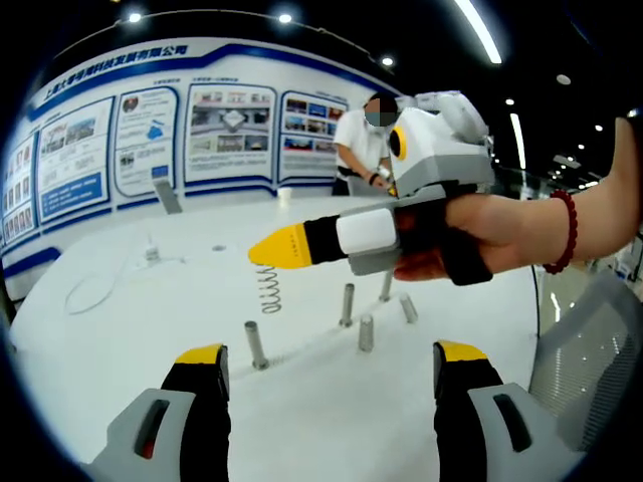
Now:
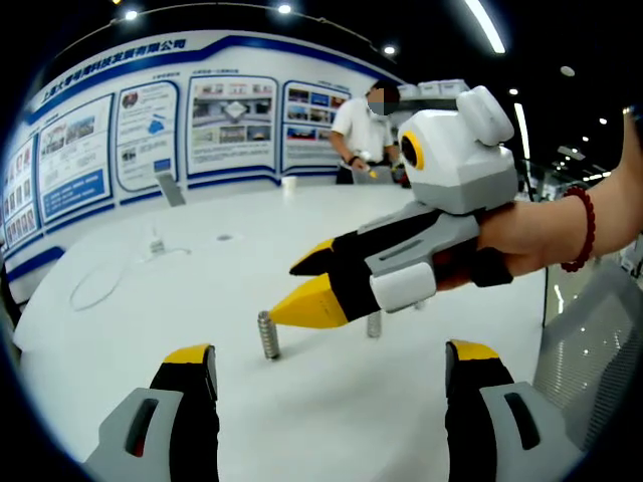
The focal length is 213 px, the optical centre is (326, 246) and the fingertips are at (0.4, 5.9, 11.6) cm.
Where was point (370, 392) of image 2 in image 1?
[359, 401]
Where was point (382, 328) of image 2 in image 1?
[374, 341]
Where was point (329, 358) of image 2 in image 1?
[318, 367]
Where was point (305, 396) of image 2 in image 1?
[293, 403]
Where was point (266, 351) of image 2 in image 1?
[254, 360]
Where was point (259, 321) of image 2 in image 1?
[247, 331]
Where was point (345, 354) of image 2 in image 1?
[334, 365]
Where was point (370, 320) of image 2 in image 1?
[362, 334]
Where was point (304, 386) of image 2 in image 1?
[292, 394]
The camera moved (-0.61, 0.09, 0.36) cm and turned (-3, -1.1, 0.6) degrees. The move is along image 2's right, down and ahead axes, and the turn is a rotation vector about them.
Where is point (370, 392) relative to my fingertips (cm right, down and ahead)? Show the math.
In image 1: (359, 401)
Lens distortion: too large to triangulate
Depth ≈ 15.5 cm
Right of the camera ≈ 3.9 cm
Down from the camera ≈ 13.0 cm
From the fingertips = (right, down, depth) - fingertips = (3.9, 13.0, 15.5) - (0.4, 5.9, 11.6) = (3.5, 7.1, 3.9) cm
Between the fingers? no
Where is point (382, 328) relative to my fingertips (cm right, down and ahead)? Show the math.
In image 1: (374, 341)
Lens distortion: small
Without the rotation = (374, 341) rotated by (3, 1.1, -0.6) degrees = (378, 328)
Shift in x = 378 - 382 = -4 px, too small to triangulate
Depth ≈ 23.3 cm
Right of the camera ≈ 6.6 cm
Down from the camera ≈ 9.7 cm
From the fingertips = (right, down, depth) - fingertips = (6.6, 9.7, 23.3) - (0.4, 5.9, 11.6) = (6.2, 3.8, 11.7) cm
Between the fingers? no
